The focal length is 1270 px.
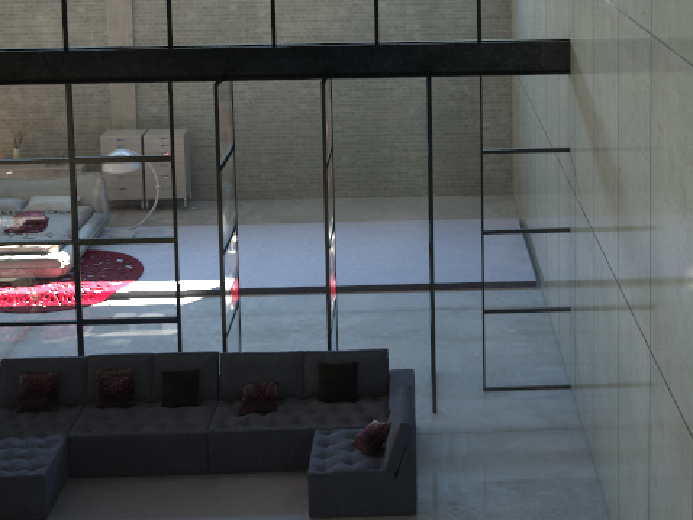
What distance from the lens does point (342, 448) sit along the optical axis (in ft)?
40.3

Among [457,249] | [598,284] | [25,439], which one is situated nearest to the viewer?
[598,284]

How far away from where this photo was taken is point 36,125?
1370cm

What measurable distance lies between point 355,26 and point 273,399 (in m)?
3.81

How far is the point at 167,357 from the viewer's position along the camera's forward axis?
528 inches

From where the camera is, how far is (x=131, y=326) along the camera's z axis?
47.0 ft

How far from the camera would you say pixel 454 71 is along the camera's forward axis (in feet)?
43.6

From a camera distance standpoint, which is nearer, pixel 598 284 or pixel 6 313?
pixel 598 284

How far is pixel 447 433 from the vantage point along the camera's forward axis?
13438mm

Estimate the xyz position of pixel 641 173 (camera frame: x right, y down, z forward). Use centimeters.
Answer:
(215, -61, 923)

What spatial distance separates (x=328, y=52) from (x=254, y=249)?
627cm

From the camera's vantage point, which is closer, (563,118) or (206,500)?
(206,500)

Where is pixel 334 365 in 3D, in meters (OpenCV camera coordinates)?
(-0.11, 1.02, 13.21)

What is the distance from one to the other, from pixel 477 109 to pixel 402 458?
417 inches

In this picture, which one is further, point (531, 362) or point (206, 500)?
point (531, 362)

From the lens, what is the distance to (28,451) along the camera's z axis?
12.6 m

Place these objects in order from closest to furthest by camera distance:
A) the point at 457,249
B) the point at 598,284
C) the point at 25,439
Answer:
the point at 598,284 → the point at 25,439 → the point at 457,249

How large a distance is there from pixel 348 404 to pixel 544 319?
96.2 inches

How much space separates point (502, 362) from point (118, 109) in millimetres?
4951

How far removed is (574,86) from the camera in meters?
12.8

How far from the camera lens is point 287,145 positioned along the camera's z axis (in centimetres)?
2174

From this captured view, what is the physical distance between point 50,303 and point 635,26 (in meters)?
7.66

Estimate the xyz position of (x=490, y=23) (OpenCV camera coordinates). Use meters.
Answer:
(1.50, -2.44, 13.13)
